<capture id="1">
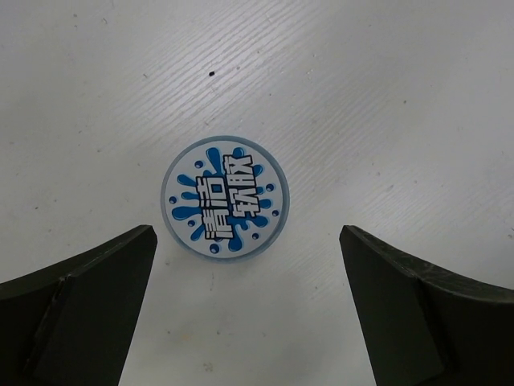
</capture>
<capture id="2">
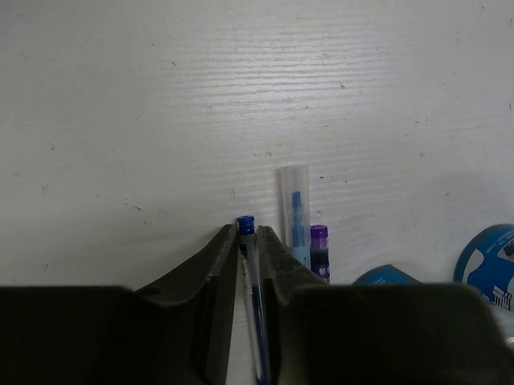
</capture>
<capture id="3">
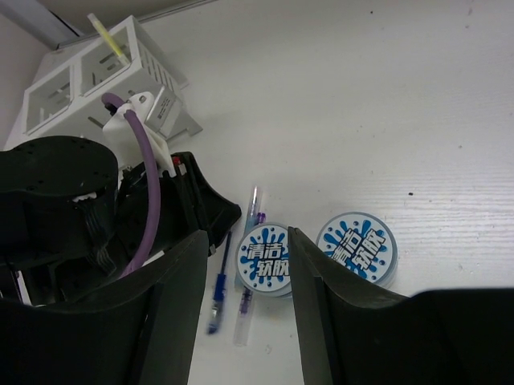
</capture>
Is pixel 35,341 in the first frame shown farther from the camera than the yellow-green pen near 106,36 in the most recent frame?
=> No
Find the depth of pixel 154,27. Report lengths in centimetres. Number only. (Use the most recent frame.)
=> 60.7
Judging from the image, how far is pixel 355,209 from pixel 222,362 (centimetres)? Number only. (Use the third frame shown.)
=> 21.3
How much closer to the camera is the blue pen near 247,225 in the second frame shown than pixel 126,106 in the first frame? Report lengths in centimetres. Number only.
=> 6.4
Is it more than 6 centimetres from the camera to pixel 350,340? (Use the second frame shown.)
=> No
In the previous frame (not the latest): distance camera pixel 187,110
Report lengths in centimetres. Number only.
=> 14.1
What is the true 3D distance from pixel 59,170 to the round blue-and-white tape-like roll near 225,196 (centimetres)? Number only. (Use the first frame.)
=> 13.2
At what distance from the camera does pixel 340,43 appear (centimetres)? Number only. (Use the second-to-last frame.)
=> 15.0
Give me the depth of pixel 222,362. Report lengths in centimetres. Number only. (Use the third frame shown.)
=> 33.0
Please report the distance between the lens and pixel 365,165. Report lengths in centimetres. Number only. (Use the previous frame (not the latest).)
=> 15.9
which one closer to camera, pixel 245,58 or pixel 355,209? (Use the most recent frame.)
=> pixel 355,209
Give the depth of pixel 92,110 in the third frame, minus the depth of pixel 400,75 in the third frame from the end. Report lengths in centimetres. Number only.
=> 14.6
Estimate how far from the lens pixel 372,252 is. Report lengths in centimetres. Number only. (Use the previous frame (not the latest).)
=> 16.5
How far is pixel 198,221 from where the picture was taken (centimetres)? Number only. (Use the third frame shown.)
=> 28.9
